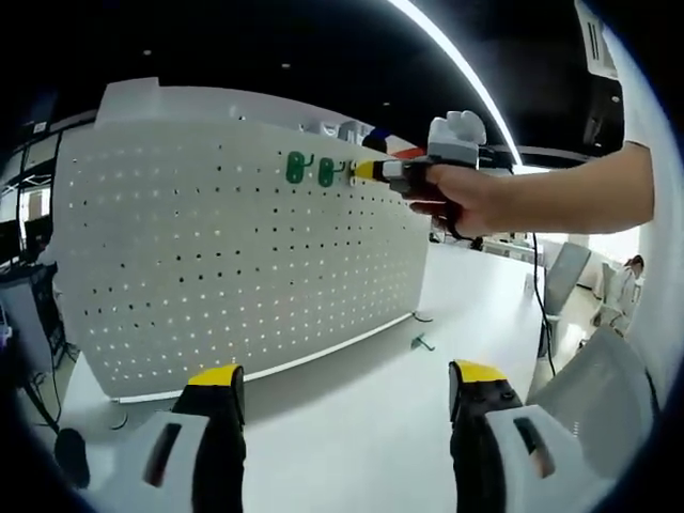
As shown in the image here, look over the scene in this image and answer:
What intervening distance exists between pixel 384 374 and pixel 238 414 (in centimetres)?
32.8

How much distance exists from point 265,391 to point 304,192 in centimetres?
30.1

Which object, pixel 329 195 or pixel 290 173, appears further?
pixel 329 195

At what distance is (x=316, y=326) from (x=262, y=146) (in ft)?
0.952

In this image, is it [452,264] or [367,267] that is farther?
[452,264]

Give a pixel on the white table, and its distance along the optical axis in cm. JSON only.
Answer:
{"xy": [353, 429], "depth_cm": 23.7}

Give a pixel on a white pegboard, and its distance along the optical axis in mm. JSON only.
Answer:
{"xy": [235, 255], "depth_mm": 260}

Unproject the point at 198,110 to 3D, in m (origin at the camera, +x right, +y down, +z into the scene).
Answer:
(-1.705, -1.746, 1.767)

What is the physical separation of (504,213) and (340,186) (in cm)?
23.8

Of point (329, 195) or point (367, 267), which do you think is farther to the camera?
point (367, 267)

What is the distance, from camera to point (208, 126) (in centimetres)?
19.5

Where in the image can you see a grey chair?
(600, 385)

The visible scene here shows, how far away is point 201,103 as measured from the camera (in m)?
1.755

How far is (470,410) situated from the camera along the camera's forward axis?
0.059 meters

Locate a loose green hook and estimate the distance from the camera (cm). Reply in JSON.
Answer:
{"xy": [420, 342], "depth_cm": 44.0}

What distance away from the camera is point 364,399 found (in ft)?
0.961

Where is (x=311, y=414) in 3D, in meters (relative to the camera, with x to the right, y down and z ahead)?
(-0.046, 0.211, 0.258)

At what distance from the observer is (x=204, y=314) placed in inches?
9.65

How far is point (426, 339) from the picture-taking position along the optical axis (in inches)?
18.17

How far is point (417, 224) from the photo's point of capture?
500 mm

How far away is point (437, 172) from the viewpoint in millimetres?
236
